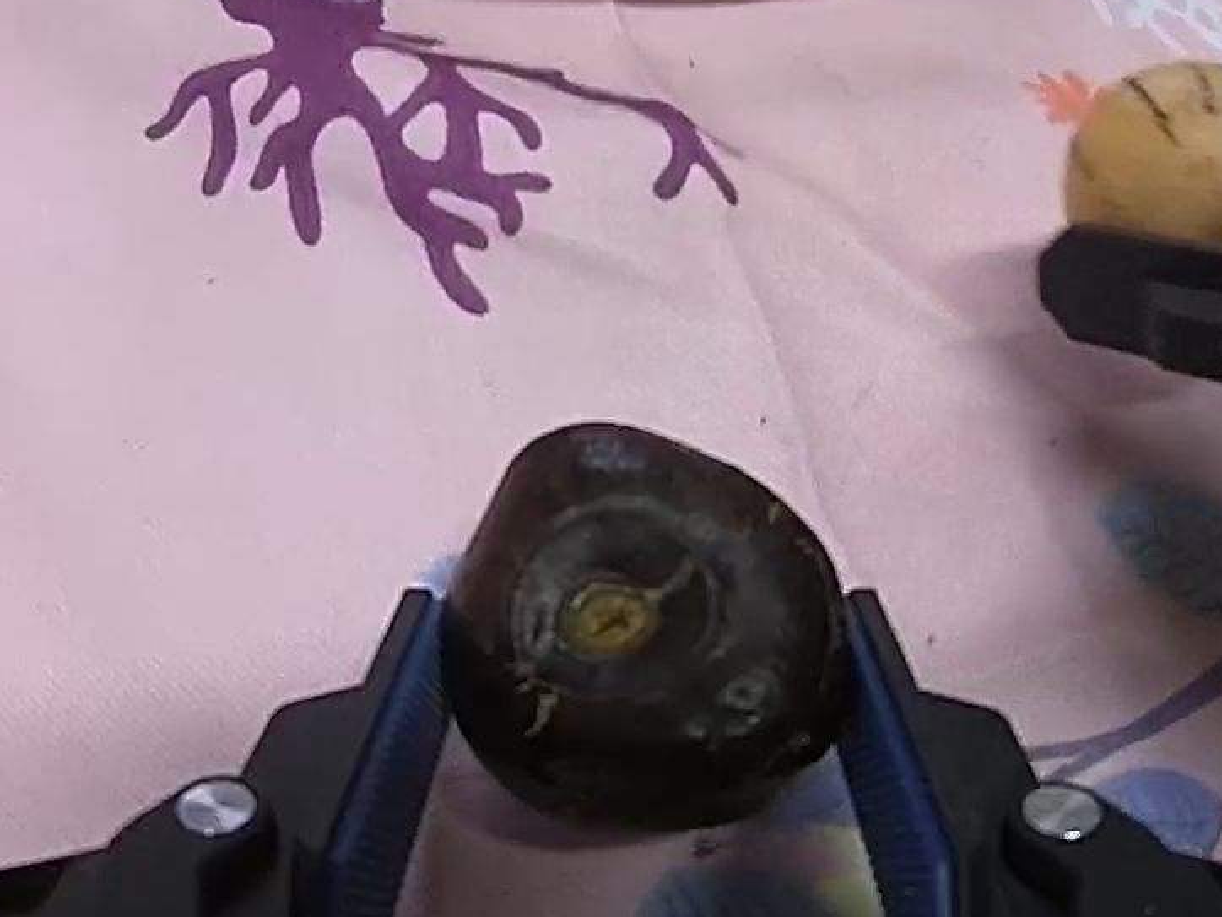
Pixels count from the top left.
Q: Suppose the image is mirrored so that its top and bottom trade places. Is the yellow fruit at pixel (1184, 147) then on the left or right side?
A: Right
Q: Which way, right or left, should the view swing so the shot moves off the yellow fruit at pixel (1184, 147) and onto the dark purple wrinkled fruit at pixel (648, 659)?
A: Left
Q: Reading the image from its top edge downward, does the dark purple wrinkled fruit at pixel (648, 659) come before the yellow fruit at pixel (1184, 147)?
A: No
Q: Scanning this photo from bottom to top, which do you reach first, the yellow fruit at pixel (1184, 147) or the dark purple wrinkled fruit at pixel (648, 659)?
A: The dark purple wrinkled fruit
